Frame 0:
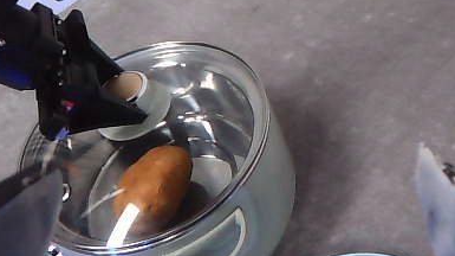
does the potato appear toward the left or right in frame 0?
left
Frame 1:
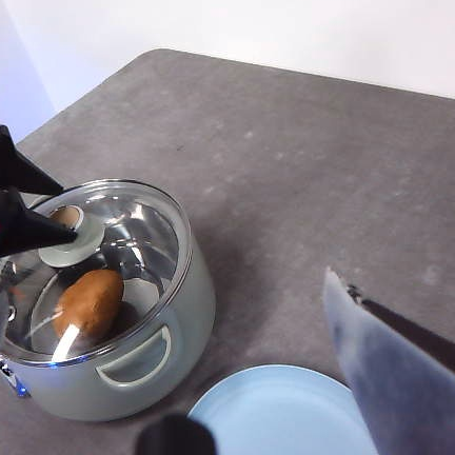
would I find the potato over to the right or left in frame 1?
left
